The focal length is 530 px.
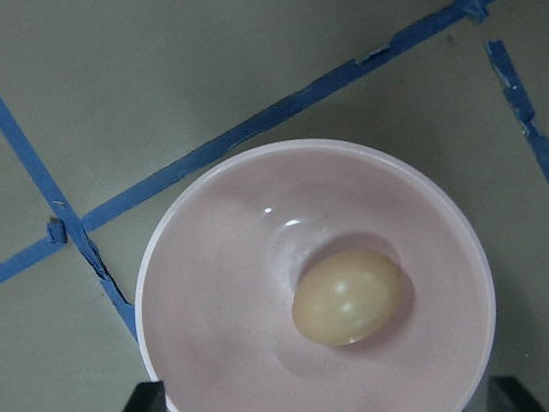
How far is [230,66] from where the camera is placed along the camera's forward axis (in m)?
0.271

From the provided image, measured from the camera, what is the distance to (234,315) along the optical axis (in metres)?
0.278

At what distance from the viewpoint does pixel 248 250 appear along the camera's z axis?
0.277 meters

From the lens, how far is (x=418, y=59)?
26.5 cm

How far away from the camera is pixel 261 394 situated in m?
0.262

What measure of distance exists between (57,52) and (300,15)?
0.418 feet

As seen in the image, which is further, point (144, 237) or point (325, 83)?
point (144, 237)

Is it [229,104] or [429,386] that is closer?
[429,386]

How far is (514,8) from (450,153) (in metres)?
0.077

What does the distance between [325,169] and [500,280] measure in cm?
12.2

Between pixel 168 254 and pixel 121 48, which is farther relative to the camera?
pixel 121 48

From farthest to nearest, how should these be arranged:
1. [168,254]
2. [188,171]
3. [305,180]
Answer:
[188,171] > [305,180] > [168,254]

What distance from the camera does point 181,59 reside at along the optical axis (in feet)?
0.890

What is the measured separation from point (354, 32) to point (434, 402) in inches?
7.10

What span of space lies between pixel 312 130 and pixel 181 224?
0.298ft

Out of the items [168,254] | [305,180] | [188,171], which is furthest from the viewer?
[188,171]

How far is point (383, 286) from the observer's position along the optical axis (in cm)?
25.7

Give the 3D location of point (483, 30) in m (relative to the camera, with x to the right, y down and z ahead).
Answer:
(0.105, -0.088, 0.260)

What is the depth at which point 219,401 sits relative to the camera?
0.247m

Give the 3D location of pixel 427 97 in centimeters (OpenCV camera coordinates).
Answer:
(7.9, -5.6, 26.8)

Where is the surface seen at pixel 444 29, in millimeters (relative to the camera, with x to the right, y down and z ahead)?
(85, -89, 261)

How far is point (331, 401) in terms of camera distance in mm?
262

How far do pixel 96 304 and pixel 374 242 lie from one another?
0.159 m
